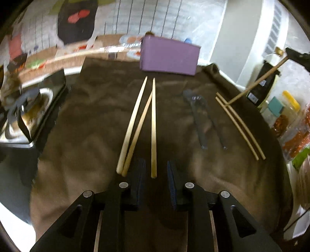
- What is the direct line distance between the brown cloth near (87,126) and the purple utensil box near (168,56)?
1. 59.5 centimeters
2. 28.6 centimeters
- 2
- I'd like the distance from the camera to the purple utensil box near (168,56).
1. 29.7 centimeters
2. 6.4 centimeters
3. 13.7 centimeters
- 1
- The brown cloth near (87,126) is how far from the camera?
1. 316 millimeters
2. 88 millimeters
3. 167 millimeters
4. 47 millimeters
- 3
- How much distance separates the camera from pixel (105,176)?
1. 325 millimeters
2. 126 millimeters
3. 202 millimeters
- 2
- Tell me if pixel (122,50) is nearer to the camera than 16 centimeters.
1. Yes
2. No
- 2
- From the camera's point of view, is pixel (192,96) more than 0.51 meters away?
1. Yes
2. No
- 2
